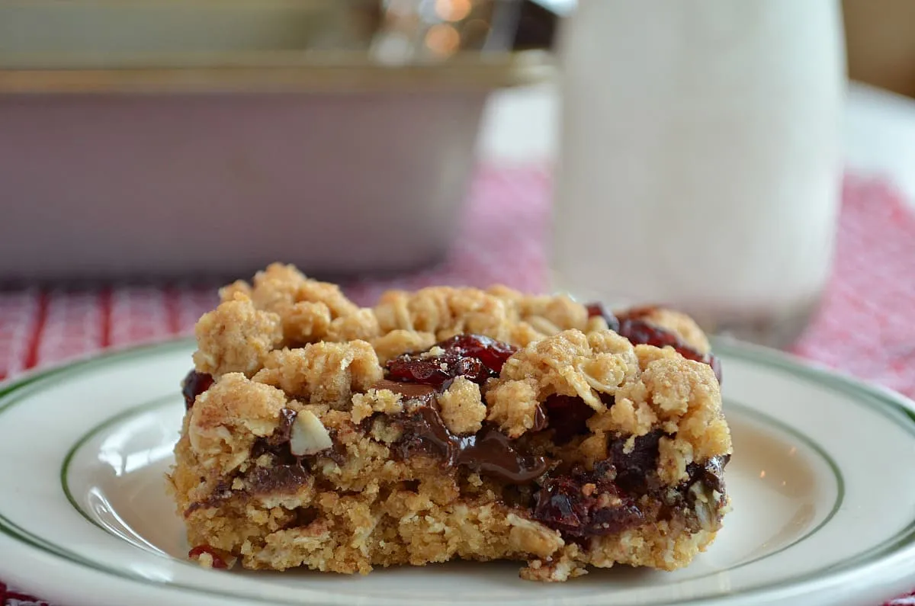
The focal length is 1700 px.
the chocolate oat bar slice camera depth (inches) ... 8
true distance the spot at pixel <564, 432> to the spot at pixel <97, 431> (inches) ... 3
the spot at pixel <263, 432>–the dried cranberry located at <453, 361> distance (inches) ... 1
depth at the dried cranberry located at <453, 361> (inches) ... 8
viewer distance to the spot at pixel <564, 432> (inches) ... 8
